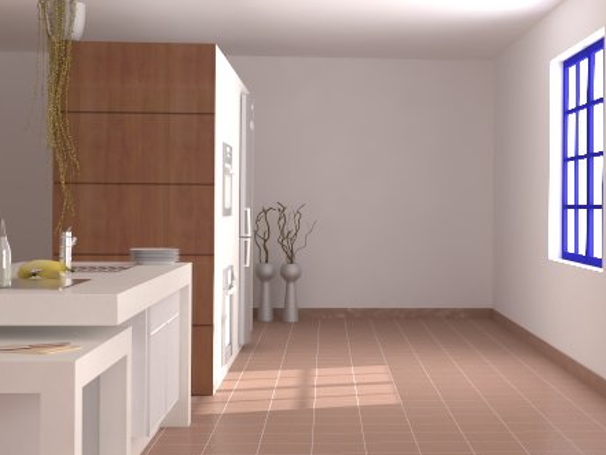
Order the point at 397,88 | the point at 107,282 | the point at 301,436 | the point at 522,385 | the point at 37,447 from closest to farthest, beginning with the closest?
the point at 37,447 → the point at 107,282 → the point at 301,436 → the point at 522,385 → the point at 397,88

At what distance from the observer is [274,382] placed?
7513 mm

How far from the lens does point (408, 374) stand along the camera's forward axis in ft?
25.7

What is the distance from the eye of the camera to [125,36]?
10.5 meters

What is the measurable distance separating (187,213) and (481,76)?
5.40 meters

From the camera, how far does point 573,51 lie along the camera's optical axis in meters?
8.09

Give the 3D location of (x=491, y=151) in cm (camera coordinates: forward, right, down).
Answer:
(1167, 182, -73)

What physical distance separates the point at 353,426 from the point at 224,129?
7.89 feet

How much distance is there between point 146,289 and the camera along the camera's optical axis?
4619 mm

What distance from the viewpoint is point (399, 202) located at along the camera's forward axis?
11703mm

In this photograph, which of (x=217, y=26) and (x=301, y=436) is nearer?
(x=301, y=436)

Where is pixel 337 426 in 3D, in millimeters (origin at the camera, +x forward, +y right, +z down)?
(6013, 172, 978)

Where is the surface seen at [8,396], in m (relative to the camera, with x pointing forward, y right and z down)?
(4.01, -0.93, 0.54)

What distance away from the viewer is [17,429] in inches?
158

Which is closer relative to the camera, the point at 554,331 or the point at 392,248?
the point at 554,331

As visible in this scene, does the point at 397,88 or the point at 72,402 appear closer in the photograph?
the point at 72,402

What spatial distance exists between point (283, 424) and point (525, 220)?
13.9ft

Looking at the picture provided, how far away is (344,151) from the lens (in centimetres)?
1170

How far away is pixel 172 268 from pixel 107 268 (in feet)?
0.98

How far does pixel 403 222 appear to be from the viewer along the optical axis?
11.7m

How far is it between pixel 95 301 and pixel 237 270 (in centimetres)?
483

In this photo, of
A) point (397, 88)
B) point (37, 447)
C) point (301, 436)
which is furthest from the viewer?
point (397, 88)

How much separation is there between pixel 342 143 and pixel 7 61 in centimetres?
322
